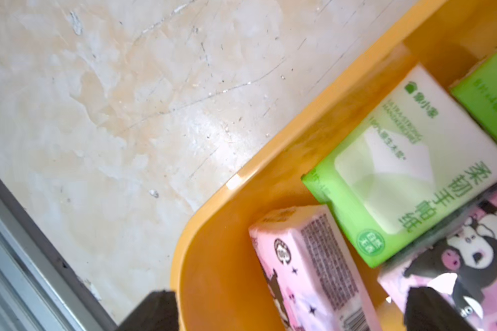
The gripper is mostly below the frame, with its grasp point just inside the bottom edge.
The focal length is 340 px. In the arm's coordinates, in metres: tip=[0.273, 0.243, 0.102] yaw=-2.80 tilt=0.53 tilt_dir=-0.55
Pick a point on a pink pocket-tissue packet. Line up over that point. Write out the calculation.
Pink pocket-tissue packet: at (317, 298)
Where the gripper would land: (327, 247)
Error right in the image: about -0.004 m
Error up in the image: about -0.019 m
Image right, in the arm's axes = (cos(yaw), sin(yaw)) = (cos(-2.80), sin(-2.80)) = (-0.942, -0.335)
Image up, in the arm's axes = (-sin(yaw), cos(yaw)) = (0.335, -0.942)
Move = error right * image right + error up * image up = -0.004 * (-0.942, -0.335) + (-0.019) * (0.335, -0.942) = (-0.003, 0.019) m
Target = tip + move = (0.273, 0.243) + (-0.003, 0.019) = (0.270, 0.262) m
Length of the move = sqrt((-0.003)^2 + 0.019^2) = 0.019 m
Already lined up (within 0.02 m)? 0.019 < 0.02, so yes
